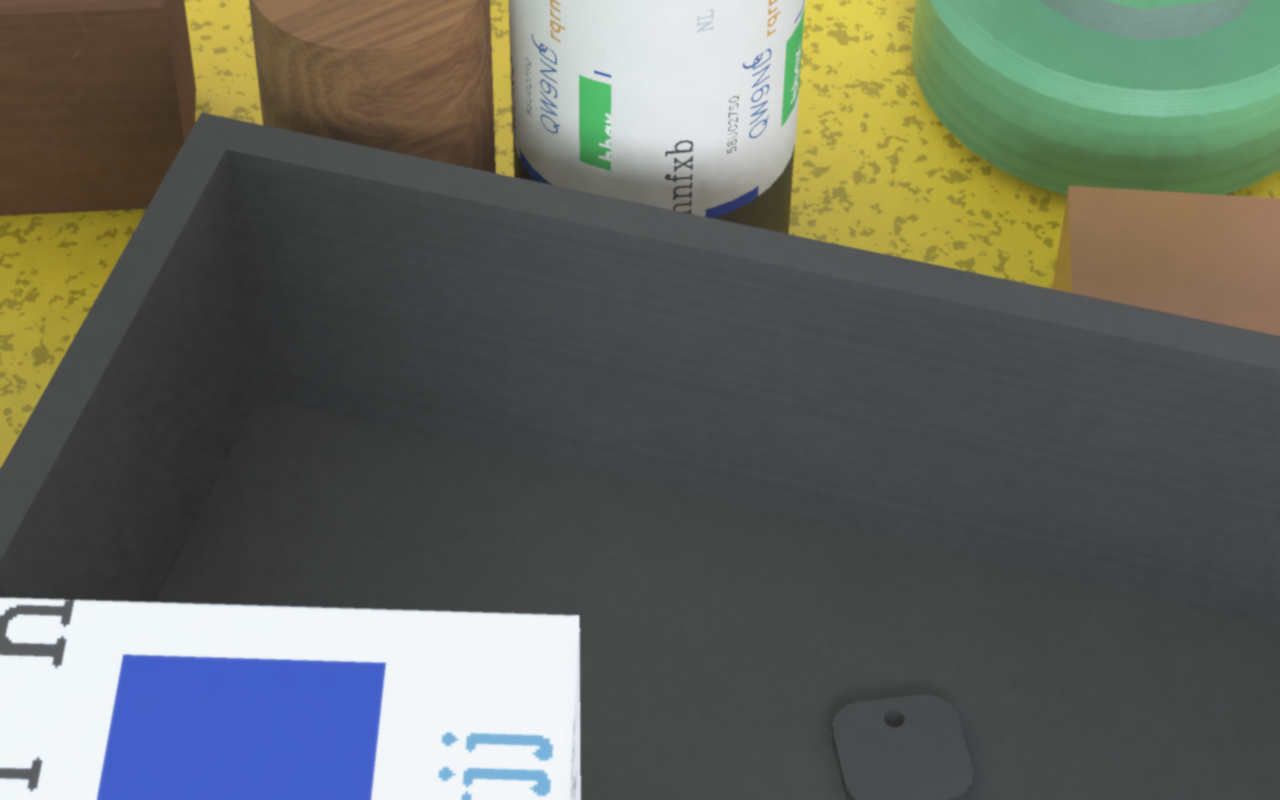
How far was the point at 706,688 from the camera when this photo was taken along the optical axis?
0.578 m

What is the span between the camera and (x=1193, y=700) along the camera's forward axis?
0.578 metres

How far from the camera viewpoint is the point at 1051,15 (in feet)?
2.176

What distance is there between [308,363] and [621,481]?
0.069 meters

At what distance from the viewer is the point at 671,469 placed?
607 millimetres

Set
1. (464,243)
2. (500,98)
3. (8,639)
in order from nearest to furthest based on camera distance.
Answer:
1. (8,639)
2. (464,243)
3. (500,98)

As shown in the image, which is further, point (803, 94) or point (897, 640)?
point (803, 94)

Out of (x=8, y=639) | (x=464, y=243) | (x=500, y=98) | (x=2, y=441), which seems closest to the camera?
(x=8, y=639)

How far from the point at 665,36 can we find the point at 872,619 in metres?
0.122

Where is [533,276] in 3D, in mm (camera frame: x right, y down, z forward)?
(-21, -24, 576)

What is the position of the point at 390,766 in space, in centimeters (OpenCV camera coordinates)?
(-2.5, 3.6, 29.6)

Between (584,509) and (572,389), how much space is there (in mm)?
27

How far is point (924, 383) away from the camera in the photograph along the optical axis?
56.7 cm

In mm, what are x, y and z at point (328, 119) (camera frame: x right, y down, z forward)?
(-62, -56, 593)

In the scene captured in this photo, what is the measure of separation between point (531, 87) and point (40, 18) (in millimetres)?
108

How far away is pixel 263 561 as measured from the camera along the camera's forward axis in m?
0.598

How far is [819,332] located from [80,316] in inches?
6.93

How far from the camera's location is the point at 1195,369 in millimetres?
544

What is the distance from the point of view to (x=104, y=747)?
0.297m

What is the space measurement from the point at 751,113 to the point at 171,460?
0.440ft

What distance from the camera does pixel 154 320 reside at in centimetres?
55.5

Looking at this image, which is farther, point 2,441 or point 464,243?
point 2,441

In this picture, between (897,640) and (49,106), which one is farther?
(49,106)
